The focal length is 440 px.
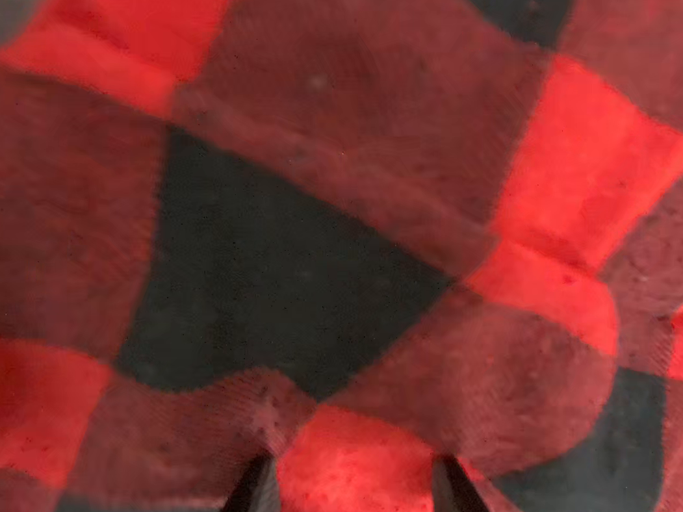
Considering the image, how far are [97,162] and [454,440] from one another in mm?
88

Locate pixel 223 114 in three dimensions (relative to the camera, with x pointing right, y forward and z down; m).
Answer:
(-0.018, 0.067, -0.021)

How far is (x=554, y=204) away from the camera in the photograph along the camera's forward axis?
80mm

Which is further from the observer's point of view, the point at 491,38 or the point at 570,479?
the point at 570,479

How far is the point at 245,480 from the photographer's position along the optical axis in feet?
0.285

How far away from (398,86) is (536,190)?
0.104 feet

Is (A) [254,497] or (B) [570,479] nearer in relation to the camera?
(A) [254,497]

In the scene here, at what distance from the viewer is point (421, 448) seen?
3.93 inches

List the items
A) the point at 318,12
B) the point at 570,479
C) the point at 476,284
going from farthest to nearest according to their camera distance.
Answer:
the point at 570,479
the point at 476,284
the point at 318,12

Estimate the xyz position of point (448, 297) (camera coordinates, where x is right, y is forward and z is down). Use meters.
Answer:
(0.021, 0.085, 0.007)

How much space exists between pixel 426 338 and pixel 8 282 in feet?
0.243

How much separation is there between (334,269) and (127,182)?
0.037m

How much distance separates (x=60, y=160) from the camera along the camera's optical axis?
0.067 m

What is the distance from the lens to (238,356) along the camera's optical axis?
0.084 m

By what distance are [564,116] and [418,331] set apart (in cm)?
4.5

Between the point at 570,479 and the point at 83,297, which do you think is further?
the point at 570,479

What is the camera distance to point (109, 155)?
0.068 metres

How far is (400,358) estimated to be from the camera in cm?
9.0

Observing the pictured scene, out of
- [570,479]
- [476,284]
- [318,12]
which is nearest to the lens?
[318,12]

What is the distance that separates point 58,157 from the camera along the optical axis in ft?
0.220

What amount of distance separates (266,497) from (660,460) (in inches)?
3.90

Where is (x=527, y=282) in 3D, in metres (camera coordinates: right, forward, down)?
(0.037, 0.085, 0.005)

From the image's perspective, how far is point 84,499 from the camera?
0.089 metres
